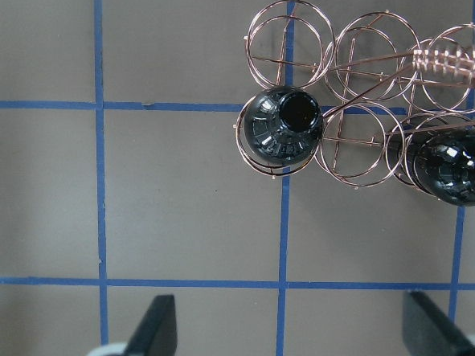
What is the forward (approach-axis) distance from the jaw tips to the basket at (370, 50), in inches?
13.1 inches forward.
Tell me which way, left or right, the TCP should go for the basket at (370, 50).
From what I can see, right.
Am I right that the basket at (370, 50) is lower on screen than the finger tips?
No.
